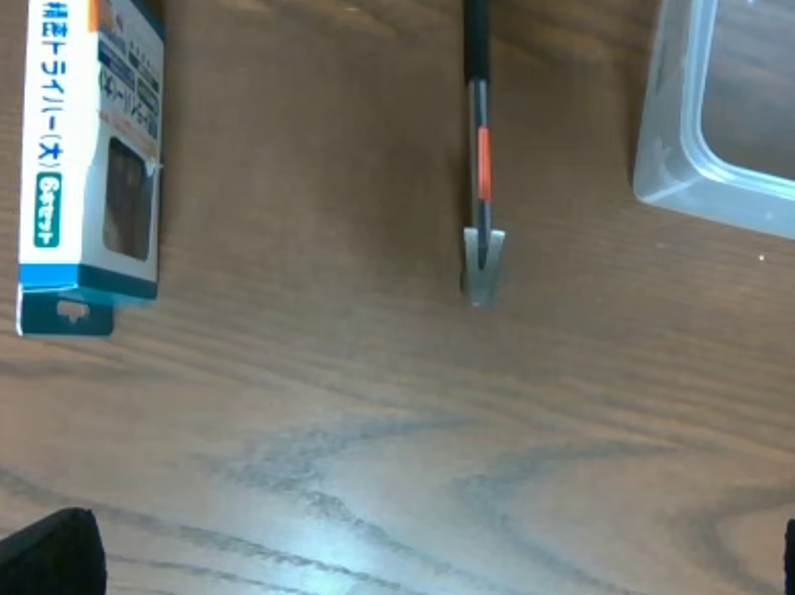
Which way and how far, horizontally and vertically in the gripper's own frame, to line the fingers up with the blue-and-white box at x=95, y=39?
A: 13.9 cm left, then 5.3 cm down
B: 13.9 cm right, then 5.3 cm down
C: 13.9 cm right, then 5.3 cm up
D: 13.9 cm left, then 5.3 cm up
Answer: D
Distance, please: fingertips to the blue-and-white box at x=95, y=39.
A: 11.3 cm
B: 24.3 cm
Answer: B
